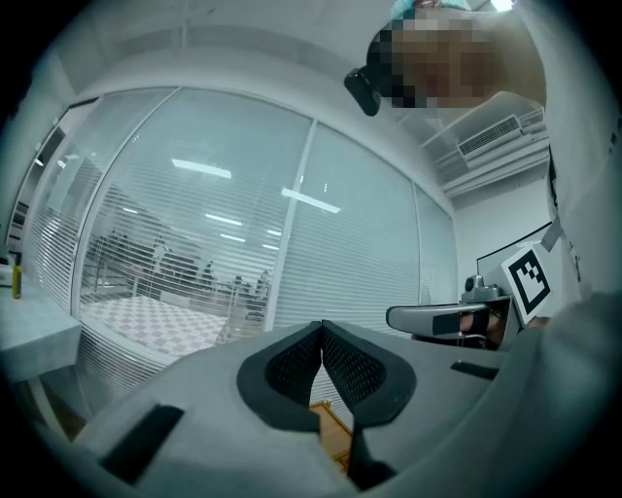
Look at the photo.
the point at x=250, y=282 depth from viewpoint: 57 centimetres.
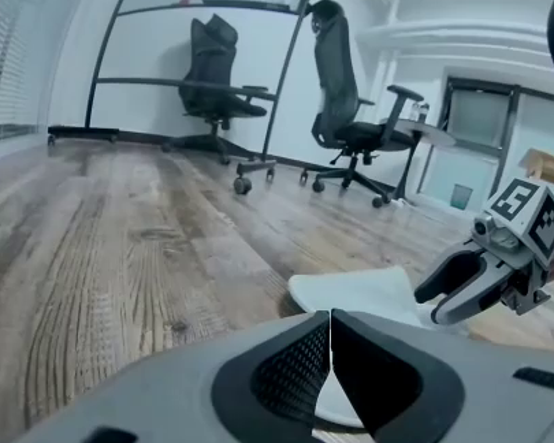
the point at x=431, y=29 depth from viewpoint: 129 centimetres.
